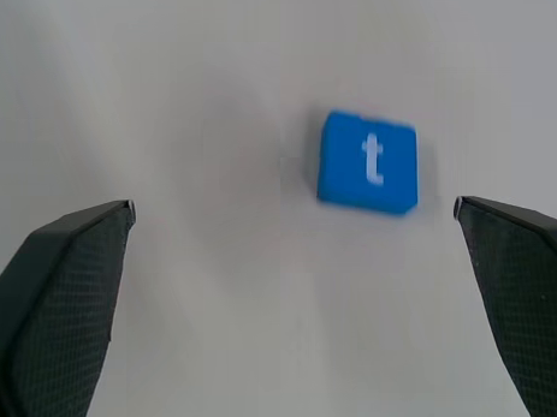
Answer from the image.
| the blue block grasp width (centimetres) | 3 |
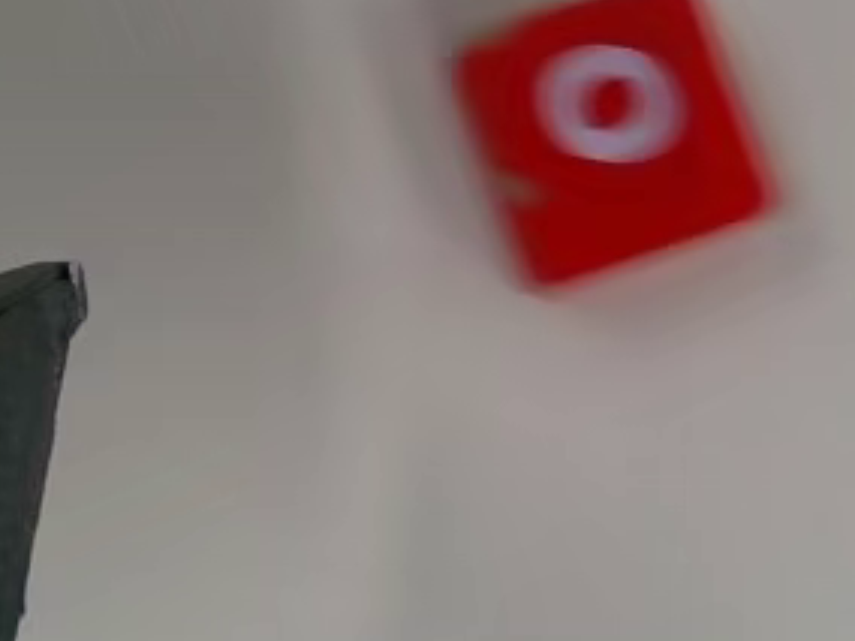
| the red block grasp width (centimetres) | 3 |
